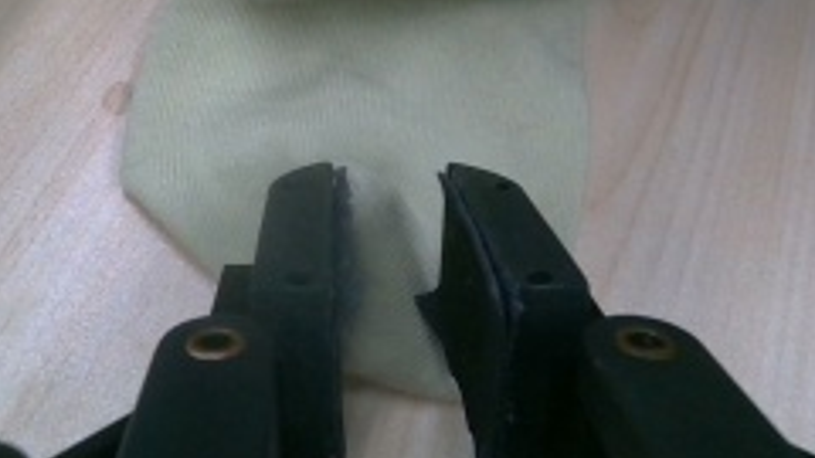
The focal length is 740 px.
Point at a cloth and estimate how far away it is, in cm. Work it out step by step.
Location: (365, 45)
Edges: (145, 71), (584, 118)
Size in pixels = √((584 − 145)² + (118 − 71)²) = 442 px
Actual size ≈ 7.8 cm
Depth = focal length × actual size ÷ size in pixels = 740 × 7.8 ÷ 442 = 13.1 cm
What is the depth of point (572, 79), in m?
0.137
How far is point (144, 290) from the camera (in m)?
0.110
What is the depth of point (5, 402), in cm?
10.0
